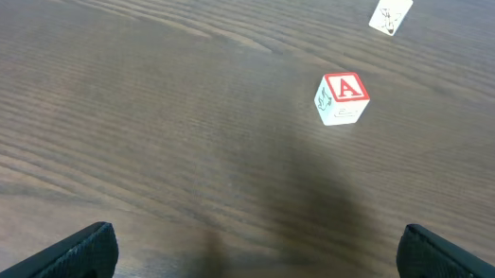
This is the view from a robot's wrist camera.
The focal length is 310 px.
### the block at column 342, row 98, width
0.041m.

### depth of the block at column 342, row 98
0.232m.

